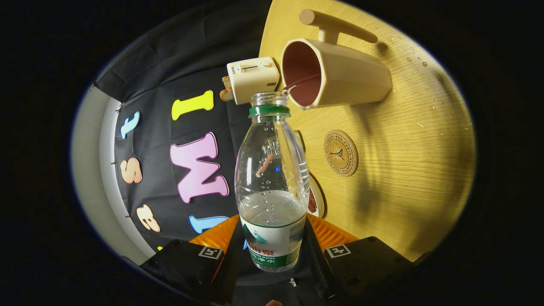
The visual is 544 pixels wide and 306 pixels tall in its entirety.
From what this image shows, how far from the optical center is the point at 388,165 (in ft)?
0.483

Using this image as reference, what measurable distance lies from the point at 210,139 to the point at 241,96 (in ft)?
1.137

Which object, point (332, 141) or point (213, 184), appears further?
point (213, 184)

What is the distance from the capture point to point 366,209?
201mm

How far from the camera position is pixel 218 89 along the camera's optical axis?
697mm

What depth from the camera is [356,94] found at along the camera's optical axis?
0.333ft

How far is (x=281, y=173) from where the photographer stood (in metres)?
0.093

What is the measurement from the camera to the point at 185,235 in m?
0.577

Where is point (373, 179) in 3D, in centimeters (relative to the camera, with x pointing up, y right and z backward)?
(-3.8, 15.5, -18.0)

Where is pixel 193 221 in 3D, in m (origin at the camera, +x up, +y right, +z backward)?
(-0.396, -0.450, -0.592)

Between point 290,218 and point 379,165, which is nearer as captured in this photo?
point 290,218

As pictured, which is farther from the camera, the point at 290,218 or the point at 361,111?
the point at 361,111

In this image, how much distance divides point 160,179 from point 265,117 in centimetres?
86.8

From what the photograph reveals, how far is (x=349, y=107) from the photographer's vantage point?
18.6cm

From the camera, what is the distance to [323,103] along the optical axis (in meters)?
0.104

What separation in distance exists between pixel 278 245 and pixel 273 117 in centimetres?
11.8

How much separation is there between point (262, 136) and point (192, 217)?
77.2cm
